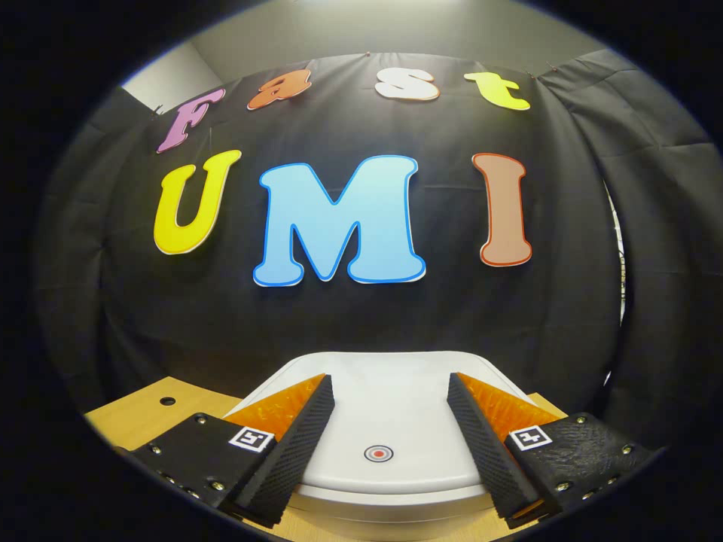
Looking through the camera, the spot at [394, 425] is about 12 cm away.
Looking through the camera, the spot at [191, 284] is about 48 cm away.
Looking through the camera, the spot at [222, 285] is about 47 cm away.
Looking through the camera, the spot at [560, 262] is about 43 cm away.
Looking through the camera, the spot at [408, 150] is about 45 cm away.
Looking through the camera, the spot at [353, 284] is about 45 cm away.
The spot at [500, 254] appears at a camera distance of 44 cm.
